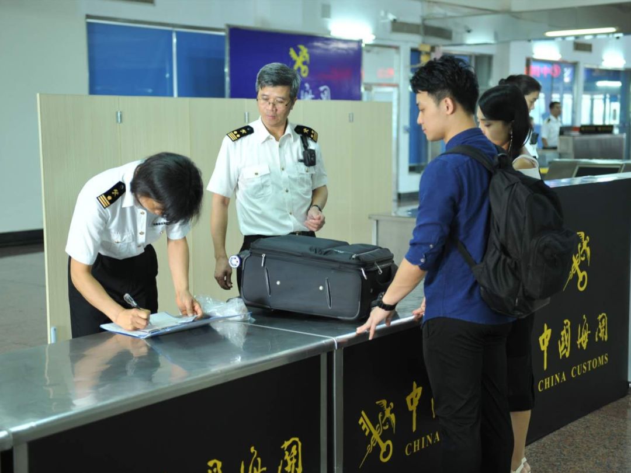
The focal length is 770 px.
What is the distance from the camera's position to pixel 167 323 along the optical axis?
2.07 metres

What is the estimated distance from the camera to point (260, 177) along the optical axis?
9.50 feet

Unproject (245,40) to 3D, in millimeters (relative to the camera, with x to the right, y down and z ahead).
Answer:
(-807, -2246, 8797)

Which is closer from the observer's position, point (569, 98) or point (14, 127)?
point (14, 127)

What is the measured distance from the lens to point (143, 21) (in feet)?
27.1

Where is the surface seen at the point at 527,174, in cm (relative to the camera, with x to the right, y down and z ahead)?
(66, -19, 238)

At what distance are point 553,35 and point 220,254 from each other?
9439 mm

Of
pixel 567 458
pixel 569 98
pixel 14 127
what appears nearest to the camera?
pixel 567 458

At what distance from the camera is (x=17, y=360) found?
1.77 m

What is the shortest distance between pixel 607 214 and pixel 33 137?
6271 millimetres

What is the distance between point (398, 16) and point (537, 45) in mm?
4019

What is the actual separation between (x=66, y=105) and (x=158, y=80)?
4.35m

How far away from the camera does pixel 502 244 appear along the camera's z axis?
1.84m

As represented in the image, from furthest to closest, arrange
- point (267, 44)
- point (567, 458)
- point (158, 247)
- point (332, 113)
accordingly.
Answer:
point (267, 44) > point (332, 113) > point (158, 247) > point (567, 458)

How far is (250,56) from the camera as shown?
29.1ft

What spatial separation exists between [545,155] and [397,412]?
6859 millimetres

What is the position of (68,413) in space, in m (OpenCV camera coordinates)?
(-0.46, 0.33, 1.43)

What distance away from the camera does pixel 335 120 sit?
601 cm

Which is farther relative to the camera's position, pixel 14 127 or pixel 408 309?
pixel 14 127

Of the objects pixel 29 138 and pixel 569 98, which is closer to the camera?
pixel 29 138

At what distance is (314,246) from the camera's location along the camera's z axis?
2203mm

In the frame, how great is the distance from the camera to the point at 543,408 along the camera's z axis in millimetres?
2963

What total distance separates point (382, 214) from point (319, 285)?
1290 mm
